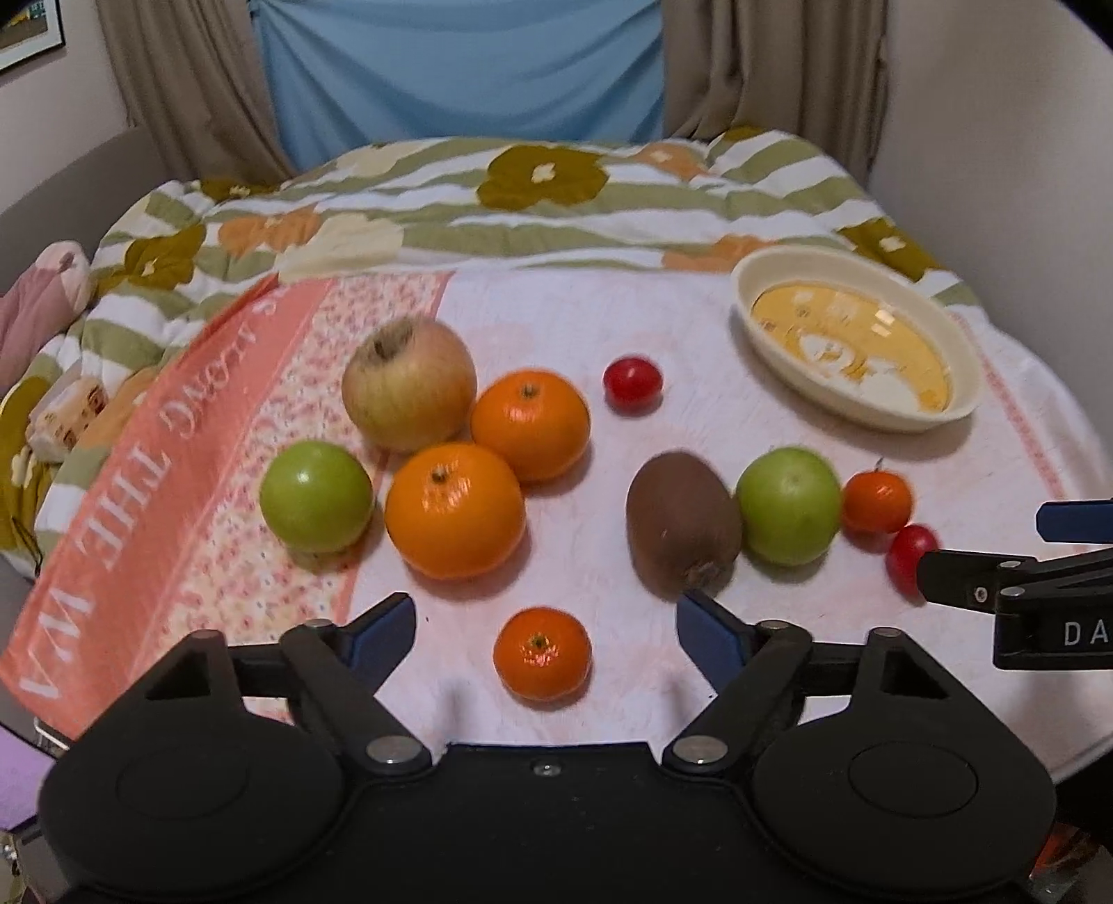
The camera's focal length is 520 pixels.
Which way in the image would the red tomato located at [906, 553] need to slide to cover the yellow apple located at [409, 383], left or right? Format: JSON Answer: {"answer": "left"}
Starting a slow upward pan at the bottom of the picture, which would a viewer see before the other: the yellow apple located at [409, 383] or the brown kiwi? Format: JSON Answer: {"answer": "the brown kiwi"}
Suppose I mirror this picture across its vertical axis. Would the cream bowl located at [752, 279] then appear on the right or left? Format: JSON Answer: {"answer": "left"}
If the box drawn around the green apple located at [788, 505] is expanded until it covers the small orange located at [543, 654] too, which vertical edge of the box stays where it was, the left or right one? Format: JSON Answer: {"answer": "right"}
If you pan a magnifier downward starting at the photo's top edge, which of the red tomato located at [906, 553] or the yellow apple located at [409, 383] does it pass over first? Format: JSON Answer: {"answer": "the yellow apple"}
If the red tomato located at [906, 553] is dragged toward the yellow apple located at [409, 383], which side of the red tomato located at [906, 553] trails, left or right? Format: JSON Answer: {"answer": "right"}
